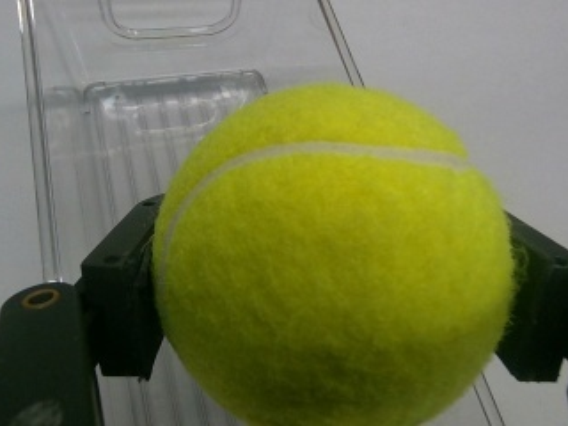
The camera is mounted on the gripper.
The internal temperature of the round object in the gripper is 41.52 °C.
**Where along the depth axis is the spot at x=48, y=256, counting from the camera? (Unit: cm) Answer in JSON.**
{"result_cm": 16.6}

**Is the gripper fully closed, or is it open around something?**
Partly open, gripping an object

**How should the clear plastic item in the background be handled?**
Handle it gently and avoid squeezing it hard, since clear plastic can crack or scratch.

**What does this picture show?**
A fuzzy yellow tennis ball is held between two dark gripper jaws, with a clear plastic container-like item on a pale surface behind it.

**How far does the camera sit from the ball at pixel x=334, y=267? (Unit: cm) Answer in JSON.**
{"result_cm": 4.2}

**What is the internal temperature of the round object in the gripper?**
Its internal temperature is 41.52 °C.

